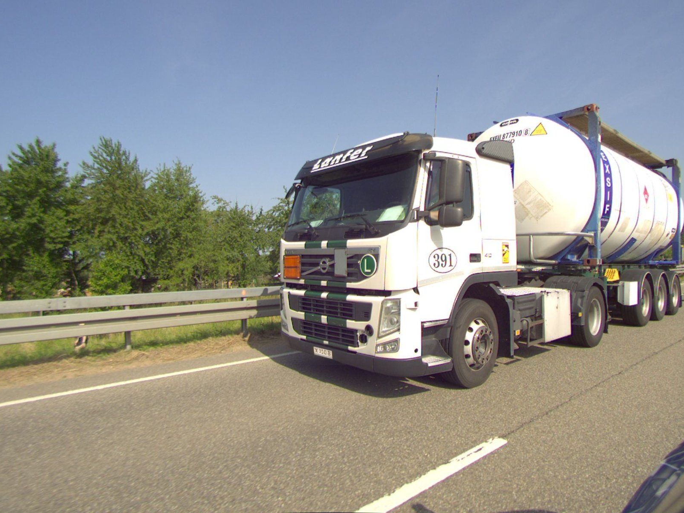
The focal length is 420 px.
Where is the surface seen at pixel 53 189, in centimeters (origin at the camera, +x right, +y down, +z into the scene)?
(-2159, -485, 3123)

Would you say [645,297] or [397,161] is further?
[645,297]

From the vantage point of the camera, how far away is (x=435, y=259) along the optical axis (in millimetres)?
4447

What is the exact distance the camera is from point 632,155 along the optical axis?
10.0m

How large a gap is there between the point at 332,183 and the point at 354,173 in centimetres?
38

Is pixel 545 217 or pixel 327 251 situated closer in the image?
pixel 327 251

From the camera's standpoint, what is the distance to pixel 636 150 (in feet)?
34.4

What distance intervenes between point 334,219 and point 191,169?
33.8 meters

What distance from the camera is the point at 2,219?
29746 mm

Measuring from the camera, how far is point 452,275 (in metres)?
4.52

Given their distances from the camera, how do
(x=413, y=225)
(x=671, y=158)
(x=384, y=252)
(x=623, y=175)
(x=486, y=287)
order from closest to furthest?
(x=413, y=225), (x=384, y=252), (x=486, y=287), (x=623, y=175), (x=671, y=158)

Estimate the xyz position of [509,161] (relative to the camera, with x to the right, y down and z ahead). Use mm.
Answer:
(3048, -1658, 7766)

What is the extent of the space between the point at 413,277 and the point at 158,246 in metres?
34.4

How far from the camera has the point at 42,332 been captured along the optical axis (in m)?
5.41

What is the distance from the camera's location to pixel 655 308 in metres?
9.93

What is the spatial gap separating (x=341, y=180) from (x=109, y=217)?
3159cm

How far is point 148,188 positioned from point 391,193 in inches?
1172

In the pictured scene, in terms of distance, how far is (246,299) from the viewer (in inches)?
304

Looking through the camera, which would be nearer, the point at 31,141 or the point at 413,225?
the point at 413,225

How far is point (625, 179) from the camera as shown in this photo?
8.10 m

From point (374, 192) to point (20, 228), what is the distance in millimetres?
31990

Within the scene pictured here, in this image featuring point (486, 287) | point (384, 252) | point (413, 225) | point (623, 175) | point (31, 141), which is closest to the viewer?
point (413, 225)

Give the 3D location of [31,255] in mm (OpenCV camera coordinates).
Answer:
(-22281, -85, 29917)
